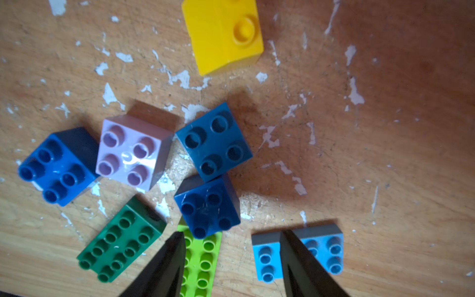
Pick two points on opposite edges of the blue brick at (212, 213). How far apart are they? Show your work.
True span ≈ 2.9 cm
Edge pixels: (200, 185), (220, 231)
Span in the image = √((220 - 200)² + (231 - 185)²) = 50 px
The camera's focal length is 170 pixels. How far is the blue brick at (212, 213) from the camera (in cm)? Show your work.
Distance = focal length · true span / span in the image = 170 · 2.9 / 50 = 9.9 cm
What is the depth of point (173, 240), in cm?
8.6
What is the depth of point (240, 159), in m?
0.090
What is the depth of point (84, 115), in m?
0.107
